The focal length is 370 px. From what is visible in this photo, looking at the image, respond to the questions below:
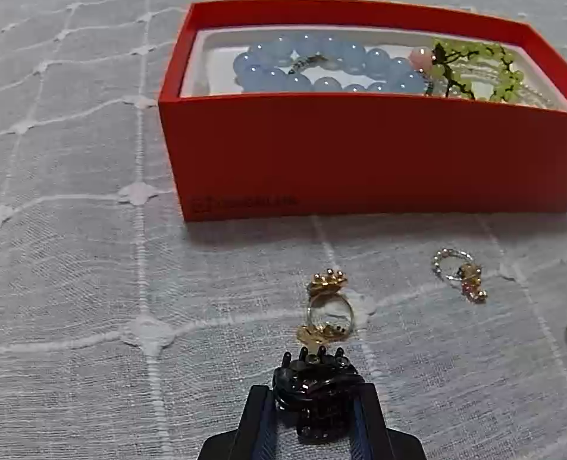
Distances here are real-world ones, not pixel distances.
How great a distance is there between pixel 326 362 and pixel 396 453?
0.038 m

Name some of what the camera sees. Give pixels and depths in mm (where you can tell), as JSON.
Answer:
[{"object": "silver beaded ring", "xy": [460, 273]}, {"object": "red box", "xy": [376, 157], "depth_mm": 154}, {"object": "green bead bracelet", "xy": [484, 68]}, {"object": "gold flower ring", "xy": [329, 308]}, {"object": "blue bead bracelet", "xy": [329, 68]}, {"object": "grey-blue bedcover", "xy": [19, 234], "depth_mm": 164}]

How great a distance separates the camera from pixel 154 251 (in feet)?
0.523

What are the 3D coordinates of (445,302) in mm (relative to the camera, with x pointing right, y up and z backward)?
(58, -25, -147)

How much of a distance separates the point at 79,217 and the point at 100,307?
4.8 centimetres

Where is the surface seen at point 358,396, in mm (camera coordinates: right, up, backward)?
(20, -44, -108)

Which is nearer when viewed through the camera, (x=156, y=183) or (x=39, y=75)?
(x=156, y=183)

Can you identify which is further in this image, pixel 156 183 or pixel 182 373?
pixel 156 183

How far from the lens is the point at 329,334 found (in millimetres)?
138

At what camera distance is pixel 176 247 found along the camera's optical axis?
0.528 feet

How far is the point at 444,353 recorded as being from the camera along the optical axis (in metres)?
0.134

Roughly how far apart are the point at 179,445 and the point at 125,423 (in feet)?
0.061

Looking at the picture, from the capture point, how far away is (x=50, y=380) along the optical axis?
0.124 metres

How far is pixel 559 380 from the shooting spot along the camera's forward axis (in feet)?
0.408

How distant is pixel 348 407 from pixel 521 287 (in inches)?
3.53

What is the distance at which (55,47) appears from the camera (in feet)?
0.942

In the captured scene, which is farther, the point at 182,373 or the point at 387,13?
the point at 387,13

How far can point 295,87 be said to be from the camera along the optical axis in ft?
0.552
